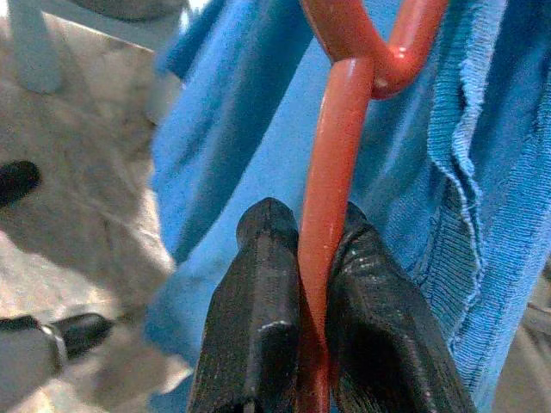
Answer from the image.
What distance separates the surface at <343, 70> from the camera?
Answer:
0.07 meters
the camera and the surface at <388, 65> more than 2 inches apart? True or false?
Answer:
true
